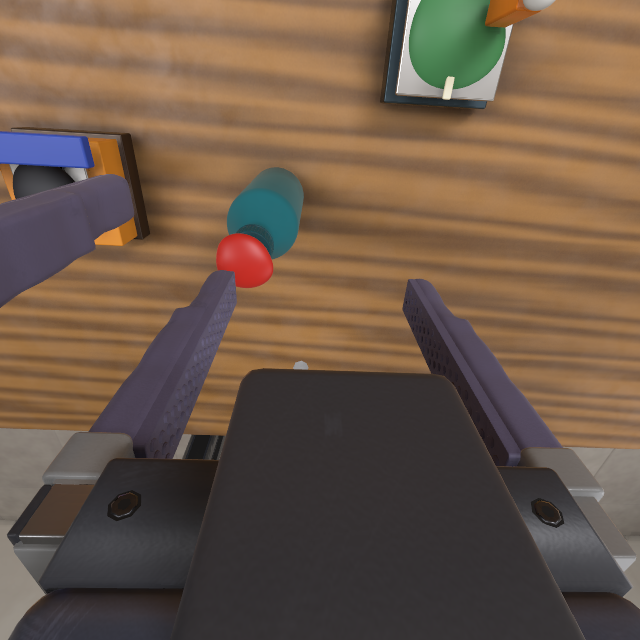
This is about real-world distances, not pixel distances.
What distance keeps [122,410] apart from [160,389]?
0.033 ft

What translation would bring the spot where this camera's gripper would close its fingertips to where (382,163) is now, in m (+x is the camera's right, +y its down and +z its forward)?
(0.075, -0.176, 0.257)

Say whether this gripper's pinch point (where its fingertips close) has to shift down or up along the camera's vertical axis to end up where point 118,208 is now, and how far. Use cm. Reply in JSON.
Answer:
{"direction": "up", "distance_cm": 2.9}

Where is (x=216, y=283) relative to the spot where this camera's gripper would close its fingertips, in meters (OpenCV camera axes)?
(-0.044, -0.001, -0.020)

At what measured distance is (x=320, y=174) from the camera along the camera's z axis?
431mm

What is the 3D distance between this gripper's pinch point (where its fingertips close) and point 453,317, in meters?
0.063

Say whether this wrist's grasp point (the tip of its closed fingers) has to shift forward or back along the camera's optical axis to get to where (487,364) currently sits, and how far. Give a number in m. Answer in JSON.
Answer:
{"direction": "back", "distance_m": 0.060}

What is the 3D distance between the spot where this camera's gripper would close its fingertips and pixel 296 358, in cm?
41.6

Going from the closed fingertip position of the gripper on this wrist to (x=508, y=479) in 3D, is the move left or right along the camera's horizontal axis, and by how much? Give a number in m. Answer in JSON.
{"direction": "right", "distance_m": 0.033}

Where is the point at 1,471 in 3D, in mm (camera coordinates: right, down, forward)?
(-1810, 861, 1983)

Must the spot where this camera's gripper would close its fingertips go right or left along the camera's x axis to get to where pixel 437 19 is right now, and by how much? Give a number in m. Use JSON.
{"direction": "right", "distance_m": 0.102}

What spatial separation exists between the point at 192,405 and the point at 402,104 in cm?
40.3

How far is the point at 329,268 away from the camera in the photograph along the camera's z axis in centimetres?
49.4

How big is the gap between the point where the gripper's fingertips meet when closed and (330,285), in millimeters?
342

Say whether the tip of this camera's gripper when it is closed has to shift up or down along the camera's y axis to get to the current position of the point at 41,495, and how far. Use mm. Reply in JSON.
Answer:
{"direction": "down", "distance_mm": 46}

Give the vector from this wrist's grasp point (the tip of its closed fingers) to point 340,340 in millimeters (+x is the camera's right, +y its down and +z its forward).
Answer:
(32, 47, 389)

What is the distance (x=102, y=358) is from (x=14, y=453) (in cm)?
198.4

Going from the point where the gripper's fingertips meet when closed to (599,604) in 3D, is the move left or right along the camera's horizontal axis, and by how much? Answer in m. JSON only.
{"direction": "right", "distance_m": 0.036}

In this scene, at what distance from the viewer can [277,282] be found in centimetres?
50.5

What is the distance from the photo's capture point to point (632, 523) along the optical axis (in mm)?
2287
